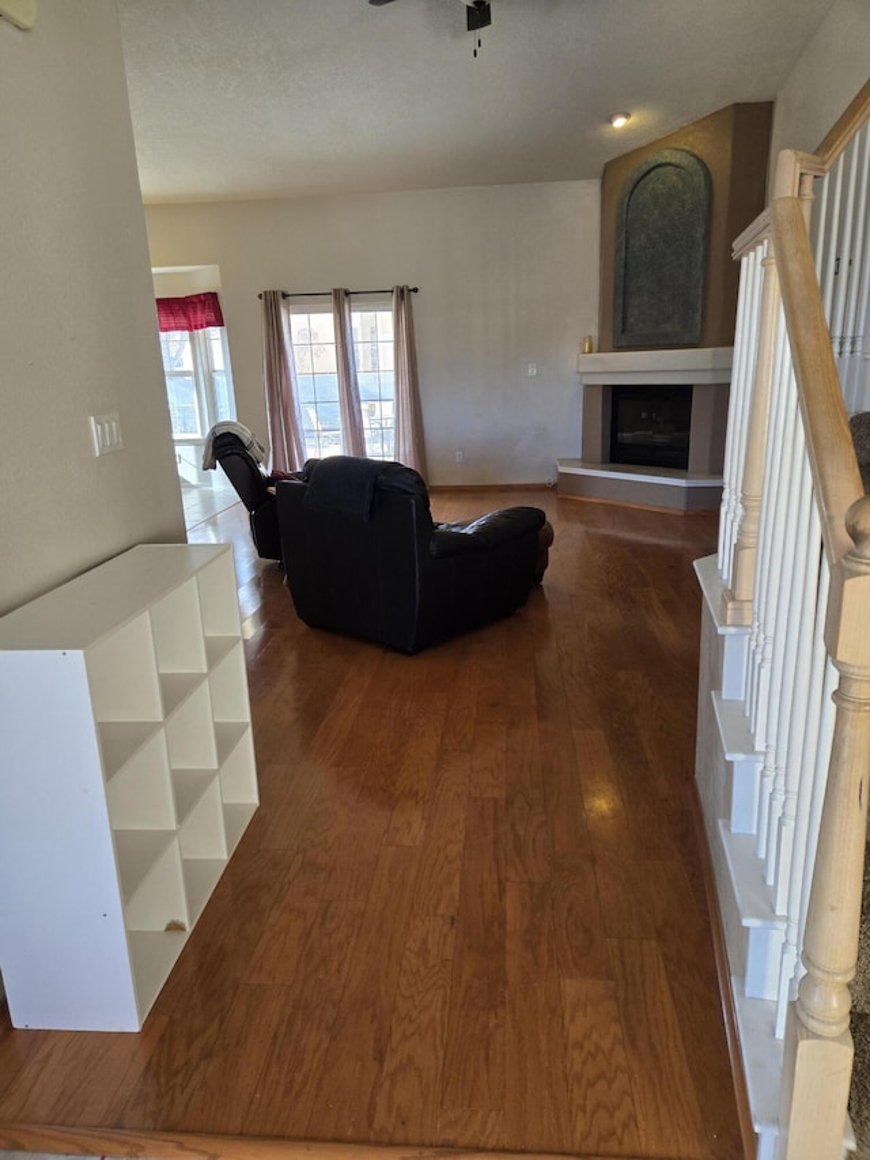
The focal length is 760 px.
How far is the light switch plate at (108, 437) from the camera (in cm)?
209.4
